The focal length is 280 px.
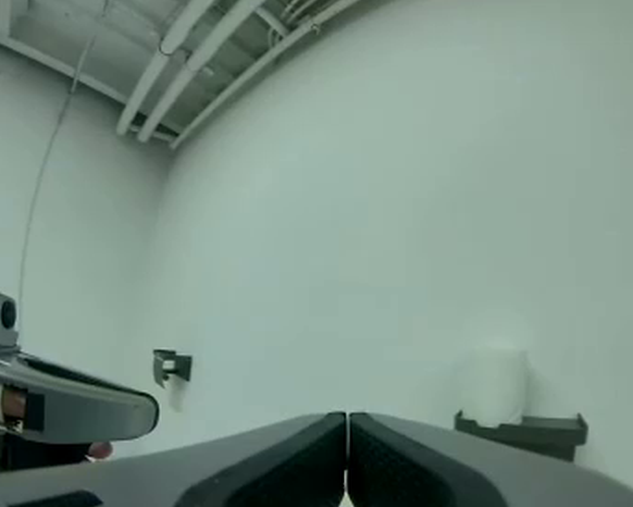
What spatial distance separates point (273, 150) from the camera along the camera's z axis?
1.056 meters

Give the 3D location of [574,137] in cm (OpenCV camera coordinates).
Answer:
(47.2, -22.9, 38.3)

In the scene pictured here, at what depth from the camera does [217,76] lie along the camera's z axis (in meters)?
1.791

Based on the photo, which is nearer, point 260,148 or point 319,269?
point 319,269

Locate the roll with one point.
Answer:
(500, 382)

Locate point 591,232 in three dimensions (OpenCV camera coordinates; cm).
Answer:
(43.7, -4.4, 33.1)

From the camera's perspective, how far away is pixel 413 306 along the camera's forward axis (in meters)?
0.503

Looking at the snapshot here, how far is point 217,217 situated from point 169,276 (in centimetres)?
47.7

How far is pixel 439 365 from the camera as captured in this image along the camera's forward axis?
432 mm

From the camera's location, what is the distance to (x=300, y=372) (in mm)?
632

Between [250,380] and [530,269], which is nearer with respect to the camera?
[530,269]

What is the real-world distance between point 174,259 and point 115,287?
741 millimetres

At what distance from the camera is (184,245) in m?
1.359

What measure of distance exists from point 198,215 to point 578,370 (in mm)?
1472

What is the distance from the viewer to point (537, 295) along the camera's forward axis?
0.364 metres

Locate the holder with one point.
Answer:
[524,433]

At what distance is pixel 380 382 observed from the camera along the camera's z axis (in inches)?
19.44

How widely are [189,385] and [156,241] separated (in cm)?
112.0

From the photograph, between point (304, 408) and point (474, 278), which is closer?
point (474, 278)
